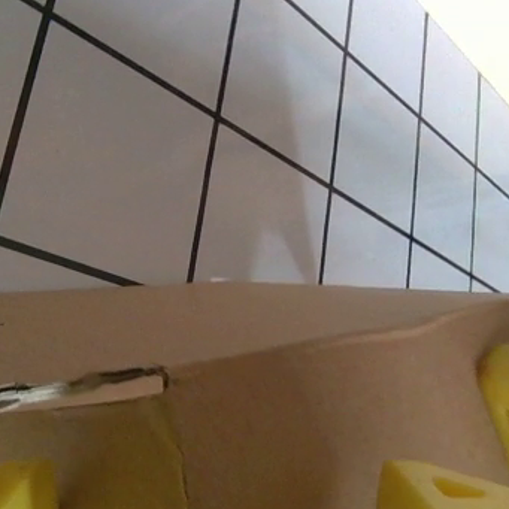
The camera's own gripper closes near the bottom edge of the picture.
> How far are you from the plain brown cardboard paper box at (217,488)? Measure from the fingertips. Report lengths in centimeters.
1 cm.
